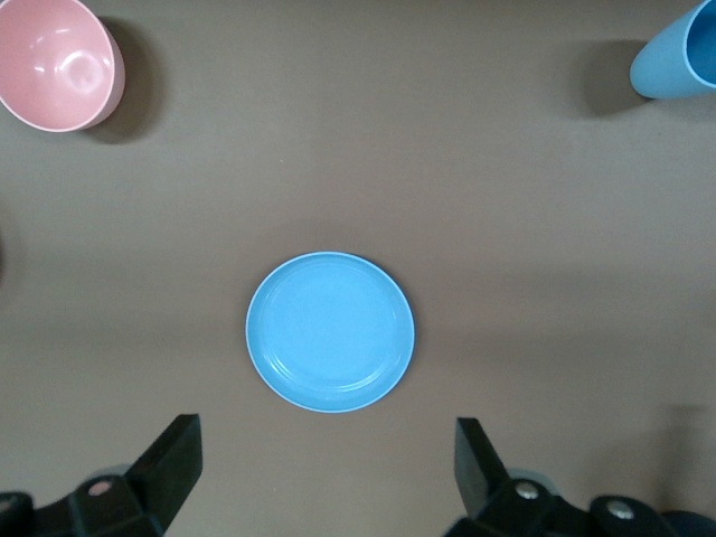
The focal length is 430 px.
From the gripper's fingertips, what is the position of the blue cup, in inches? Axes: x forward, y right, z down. 8.9, 11.7, -9.6
